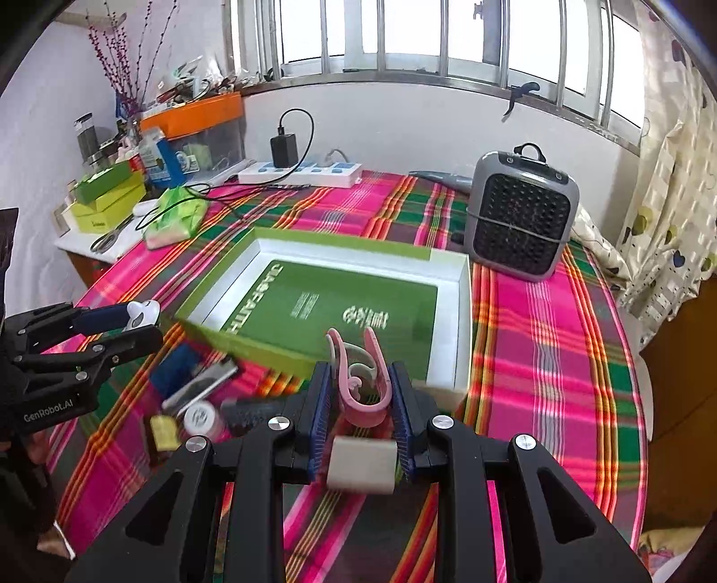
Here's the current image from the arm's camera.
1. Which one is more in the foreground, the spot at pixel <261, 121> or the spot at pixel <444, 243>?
The spot at pixel <444, 243> is nearer the lens.
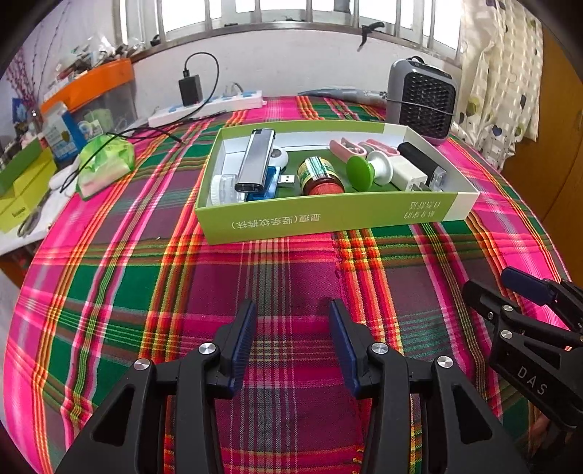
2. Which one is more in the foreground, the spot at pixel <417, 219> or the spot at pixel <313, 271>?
The spot at pixel <313, 271> is nearer the lens.
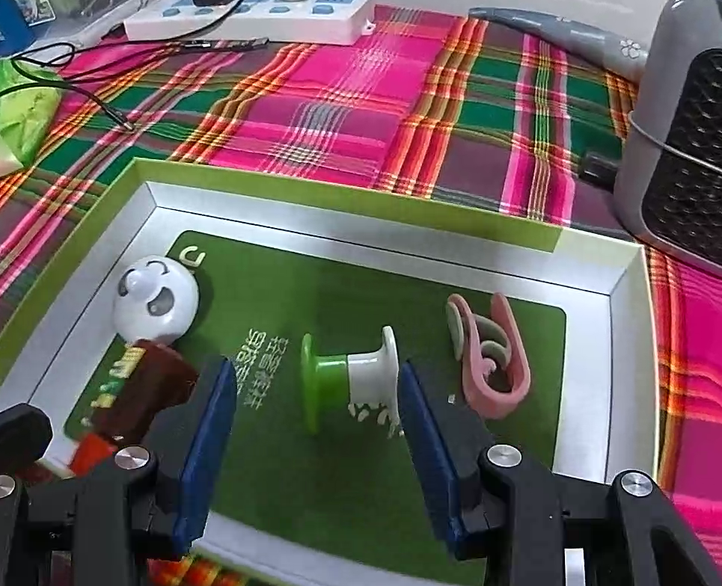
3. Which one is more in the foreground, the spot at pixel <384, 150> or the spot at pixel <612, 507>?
The spot at pixel <612, 507> is nearer the lens.
